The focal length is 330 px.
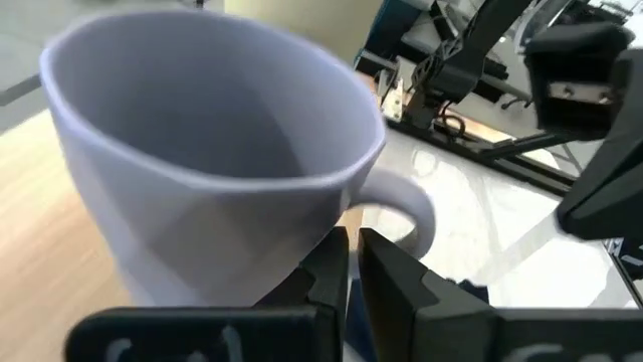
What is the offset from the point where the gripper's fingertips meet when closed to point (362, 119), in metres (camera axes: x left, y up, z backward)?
(-0.003, 0.042, -0.004)

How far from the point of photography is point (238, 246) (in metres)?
0.081

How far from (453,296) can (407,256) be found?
0.020 m

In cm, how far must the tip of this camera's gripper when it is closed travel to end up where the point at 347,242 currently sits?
1.7

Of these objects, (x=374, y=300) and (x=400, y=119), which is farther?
(x=400, y=119)

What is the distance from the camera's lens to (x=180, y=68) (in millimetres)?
118

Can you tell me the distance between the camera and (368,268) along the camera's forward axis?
0.286 ft

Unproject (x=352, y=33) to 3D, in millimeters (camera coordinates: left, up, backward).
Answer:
(-13, 72, -154)

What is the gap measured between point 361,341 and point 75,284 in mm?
234

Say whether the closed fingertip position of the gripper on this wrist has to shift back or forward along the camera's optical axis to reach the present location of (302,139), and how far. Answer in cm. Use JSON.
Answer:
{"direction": "forward", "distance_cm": 3.1}

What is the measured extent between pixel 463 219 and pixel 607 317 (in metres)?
0.487

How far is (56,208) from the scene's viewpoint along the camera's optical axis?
5.90 inches

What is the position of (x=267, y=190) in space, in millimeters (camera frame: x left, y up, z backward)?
(12, -1, -71)

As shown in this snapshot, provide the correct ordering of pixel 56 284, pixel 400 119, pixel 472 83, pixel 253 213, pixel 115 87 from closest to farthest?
1. pixel 253 213
2. pixel 115 87
3. pixel 56 284
4. pixel 472 83
5. pixel 400 119

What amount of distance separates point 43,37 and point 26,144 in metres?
2.257

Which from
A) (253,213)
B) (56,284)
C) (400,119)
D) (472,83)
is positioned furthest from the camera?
(400,119)

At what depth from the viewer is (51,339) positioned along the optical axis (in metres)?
0.116

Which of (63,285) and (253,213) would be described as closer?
(253,213)

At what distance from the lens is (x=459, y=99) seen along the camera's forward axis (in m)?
0.528

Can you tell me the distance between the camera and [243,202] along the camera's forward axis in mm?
71

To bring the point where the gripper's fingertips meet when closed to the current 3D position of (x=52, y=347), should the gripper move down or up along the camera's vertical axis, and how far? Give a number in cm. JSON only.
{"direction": "down", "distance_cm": 3.8}

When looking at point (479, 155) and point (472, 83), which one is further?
point (479, 155)

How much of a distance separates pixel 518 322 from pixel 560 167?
810 millimetres

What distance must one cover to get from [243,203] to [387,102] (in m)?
0.595

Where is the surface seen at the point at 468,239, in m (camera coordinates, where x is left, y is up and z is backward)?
(-0.204, -0.077, -0.459)

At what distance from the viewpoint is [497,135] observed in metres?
0.708

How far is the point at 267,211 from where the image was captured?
7.4cm
